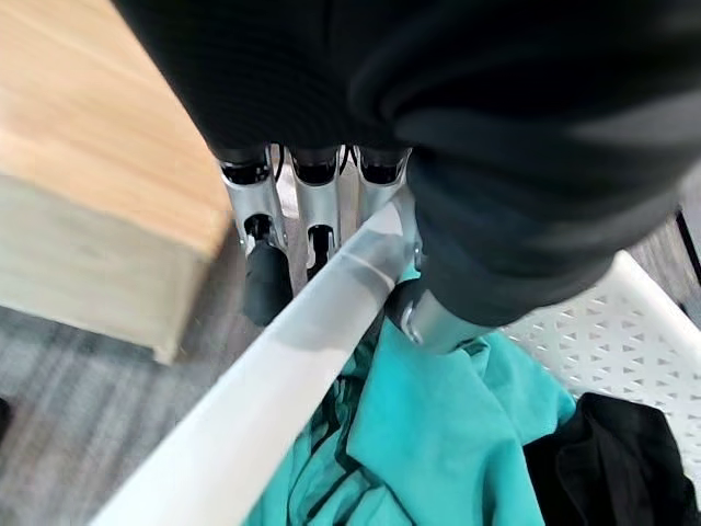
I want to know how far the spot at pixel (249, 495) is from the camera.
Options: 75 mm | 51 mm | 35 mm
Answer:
75 mm
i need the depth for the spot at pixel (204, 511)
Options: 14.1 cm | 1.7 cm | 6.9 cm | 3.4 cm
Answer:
6.9 cm
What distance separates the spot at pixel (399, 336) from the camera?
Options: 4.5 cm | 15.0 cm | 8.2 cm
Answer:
15.0 cm
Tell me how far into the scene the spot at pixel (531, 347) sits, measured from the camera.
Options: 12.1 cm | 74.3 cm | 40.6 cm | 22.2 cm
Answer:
22.2 cm
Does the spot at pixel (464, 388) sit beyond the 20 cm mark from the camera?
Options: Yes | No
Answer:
No
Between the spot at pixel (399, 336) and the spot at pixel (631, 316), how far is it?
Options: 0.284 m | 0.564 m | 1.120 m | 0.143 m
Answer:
0.143 m
